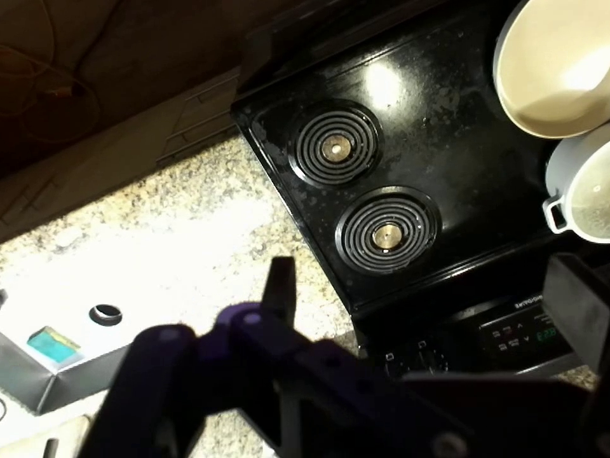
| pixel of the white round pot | [602, 197] |
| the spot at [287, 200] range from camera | 92 cm |
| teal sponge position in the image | [55, 345] |
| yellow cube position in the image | yellow cube not found |
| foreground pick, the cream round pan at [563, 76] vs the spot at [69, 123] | the cream round pan at [563, 76] |
